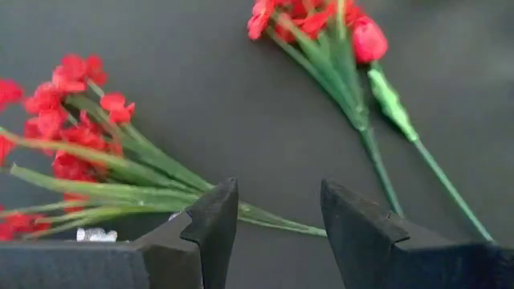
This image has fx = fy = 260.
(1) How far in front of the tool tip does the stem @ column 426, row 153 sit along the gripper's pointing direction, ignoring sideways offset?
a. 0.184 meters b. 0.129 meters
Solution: a. 0.184 meters
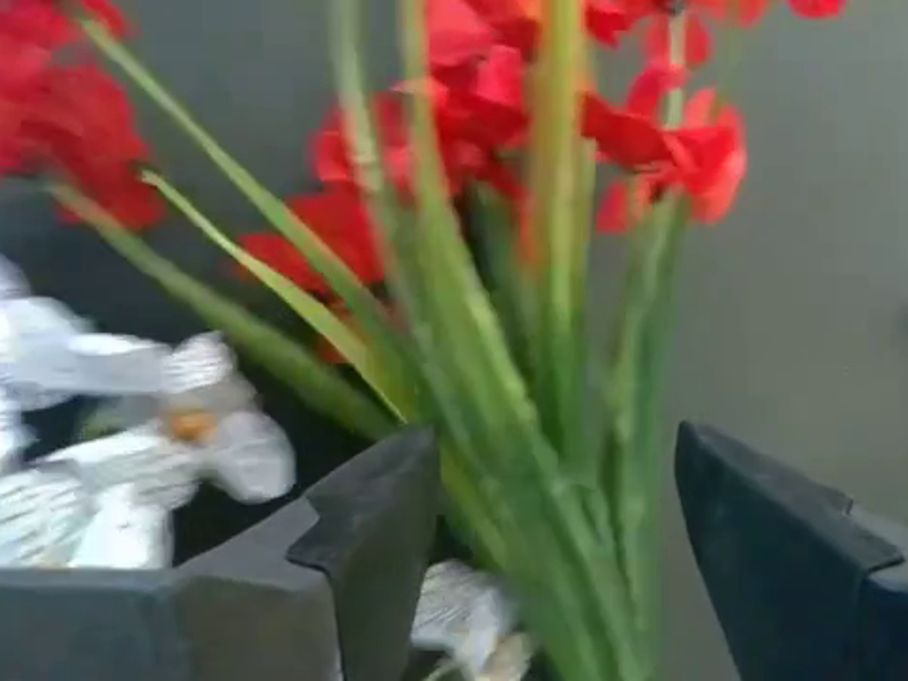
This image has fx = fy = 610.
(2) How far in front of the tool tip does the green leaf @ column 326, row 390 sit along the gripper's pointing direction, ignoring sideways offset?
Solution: 0.006 meters
